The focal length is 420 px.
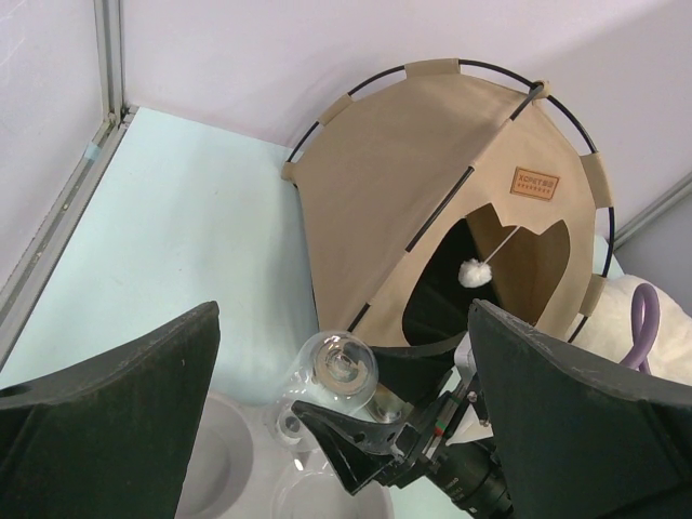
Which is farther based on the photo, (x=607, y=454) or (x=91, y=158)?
(x=91, y=158)

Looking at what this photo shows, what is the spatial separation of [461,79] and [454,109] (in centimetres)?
5.6

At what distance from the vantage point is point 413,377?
1.125 ft

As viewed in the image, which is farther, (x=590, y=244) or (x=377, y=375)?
(x=590, y=244)

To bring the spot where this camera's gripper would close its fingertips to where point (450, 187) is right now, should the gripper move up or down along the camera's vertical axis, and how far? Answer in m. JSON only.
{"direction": "up", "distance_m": 0.096}

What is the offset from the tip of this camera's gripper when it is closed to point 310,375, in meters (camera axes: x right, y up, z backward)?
(-0.028, -0.070, -0.179)

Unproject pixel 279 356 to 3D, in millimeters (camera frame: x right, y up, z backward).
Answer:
(-93, -123, -556)

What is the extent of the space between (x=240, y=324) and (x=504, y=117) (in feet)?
1.343

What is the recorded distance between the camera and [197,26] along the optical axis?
0.666 metres

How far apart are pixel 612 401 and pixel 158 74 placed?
2.709 feet

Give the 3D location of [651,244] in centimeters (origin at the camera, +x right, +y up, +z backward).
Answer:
(74.3, 4.4, -103.0)

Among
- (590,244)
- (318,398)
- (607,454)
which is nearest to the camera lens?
(607,454)

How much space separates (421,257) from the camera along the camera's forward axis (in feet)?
1.528

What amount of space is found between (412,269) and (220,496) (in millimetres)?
302

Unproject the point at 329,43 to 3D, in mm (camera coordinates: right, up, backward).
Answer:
(-34, 363, -696)

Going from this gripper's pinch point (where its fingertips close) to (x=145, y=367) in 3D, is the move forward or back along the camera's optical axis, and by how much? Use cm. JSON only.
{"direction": "back", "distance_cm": 5.5}

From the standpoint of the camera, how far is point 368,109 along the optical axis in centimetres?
60.3

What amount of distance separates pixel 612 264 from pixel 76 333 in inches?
42.82

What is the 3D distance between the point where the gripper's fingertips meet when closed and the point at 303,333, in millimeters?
452

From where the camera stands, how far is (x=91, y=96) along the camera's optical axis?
0.670 metres

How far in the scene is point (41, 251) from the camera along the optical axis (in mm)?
548

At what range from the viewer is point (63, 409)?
68 mm

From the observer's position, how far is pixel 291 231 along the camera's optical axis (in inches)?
27.49

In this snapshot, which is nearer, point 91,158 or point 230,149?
point 91,158

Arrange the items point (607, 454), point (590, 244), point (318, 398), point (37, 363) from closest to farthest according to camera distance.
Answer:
point (607, 454) → point (318, 398) → point (37, 363) → point (590, 244)

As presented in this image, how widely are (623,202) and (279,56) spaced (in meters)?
0.859

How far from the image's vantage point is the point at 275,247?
2.186ft
